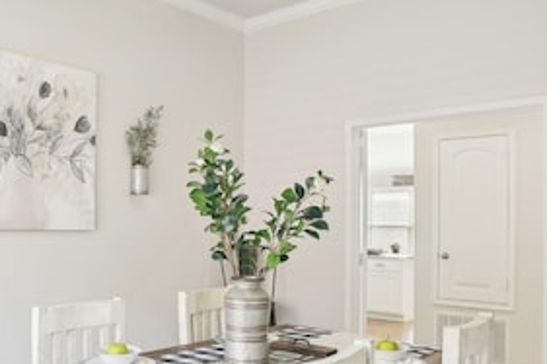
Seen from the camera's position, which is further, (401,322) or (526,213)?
(401,322)

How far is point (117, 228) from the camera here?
3.70 m

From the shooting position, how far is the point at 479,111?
3768 mm

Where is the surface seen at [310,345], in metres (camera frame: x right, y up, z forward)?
(0.14, -0.66, 2.38)

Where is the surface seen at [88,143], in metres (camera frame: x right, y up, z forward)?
(-1.13, 0.23, 3.51)

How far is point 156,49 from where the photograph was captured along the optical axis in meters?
4.07

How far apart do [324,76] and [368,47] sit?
38 centimetres

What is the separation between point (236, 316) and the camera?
2.02 meters

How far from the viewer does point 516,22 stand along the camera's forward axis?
368cm

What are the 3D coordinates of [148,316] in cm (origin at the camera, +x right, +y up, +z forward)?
(-84, -90, 387)

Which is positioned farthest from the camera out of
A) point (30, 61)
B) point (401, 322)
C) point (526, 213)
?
point (401, 322)

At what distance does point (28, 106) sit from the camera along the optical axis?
3195 millimetres

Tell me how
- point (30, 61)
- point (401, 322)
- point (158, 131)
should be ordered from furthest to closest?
point (401, 322) > point (158, 131) > point (30, 61)

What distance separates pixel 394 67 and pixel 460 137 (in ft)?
5.33

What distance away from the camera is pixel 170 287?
4050mm

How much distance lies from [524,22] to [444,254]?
2.40m

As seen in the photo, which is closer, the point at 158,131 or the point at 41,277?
the point at 41,277

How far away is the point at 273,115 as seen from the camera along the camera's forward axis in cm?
468

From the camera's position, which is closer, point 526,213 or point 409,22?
point 409,22

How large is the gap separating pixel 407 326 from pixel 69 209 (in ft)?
17.3

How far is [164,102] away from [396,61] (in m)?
1.56

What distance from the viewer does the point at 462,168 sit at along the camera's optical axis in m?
5.46

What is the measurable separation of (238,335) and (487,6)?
271 cm
